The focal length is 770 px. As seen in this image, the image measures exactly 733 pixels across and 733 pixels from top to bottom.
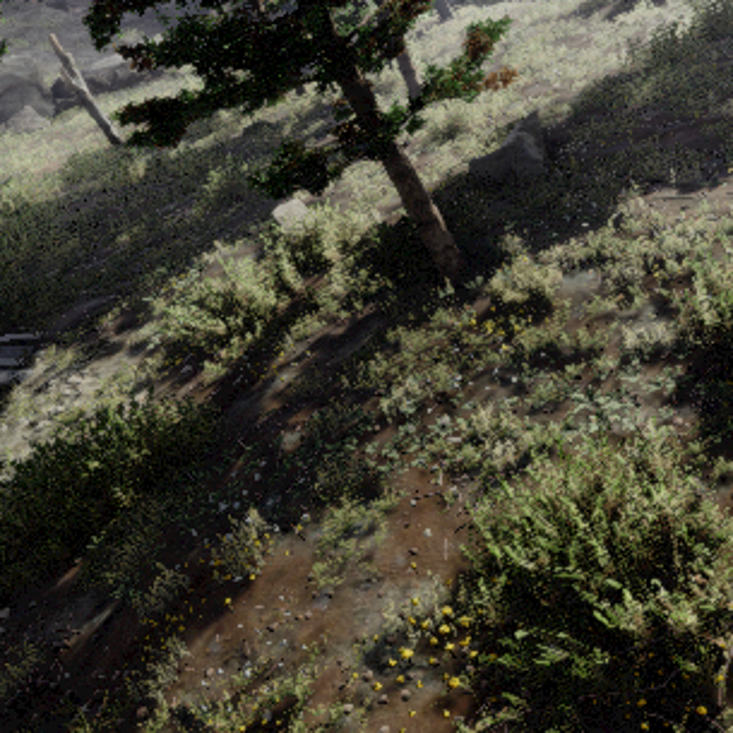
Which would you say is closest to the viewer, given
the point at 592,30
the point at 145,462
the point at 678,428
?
the point at 678,428

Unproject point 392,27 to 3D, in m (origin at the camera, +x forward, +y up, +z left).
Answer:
(9.24, 4.27, -0.31)

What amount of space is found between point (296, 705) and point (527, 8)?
24.1m

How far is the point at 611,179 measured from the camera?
395 inches

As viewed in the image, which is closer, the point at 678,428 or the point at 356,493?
the point at 678,428

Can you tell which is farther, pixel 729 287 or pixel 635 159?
pixel 635 159

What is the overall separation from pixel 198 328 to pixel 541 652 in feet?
22.3

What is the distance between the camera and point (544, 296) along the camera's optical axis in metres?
7.82

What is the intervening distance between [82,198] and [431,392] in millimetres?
17505

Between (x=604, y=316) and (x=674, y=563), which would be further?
(x=604, y=316)

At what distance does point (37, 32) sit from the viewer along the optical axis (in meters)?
64.7

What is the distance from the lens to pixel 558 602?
5124 millimetres

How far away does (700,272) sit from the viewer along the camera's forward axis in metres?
6.50

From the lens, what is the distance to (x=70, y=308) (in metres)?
14.5

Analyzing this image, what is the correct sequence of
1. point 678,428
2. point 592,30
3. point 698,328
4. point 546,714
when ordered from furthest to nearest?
point 592,30 → point 698,328 → point 678,428 → point 546,714

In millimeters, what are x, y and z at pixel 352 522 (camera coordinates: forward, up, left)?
(6391, -1157, 53)

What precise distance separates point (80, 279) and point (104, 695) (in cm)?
1043

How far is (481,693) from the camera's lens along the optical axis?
4748mm

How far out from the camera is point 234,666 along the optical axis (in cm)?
584

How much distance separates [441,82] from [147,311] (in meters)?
6.50

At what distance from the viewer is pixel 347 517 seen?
250 inches

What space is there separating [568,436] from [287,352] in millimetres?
4138

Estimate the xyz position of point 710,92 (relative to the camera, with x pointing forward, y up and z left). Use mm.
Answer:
(11120, 4377, -5507)
